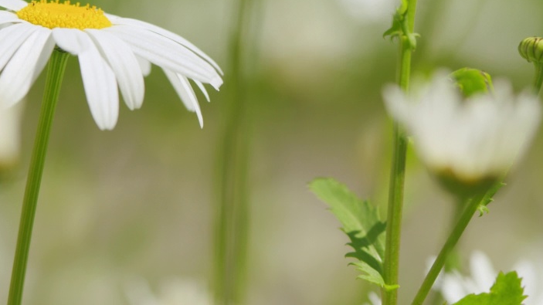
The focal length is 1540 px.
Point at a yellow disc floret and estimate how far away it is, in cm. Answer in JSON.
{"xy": [62, 15], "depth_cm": 27.5}
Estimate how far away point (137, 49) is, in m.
0.273
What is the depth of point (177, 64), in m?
0.268
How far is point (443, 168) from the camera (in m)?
0.276
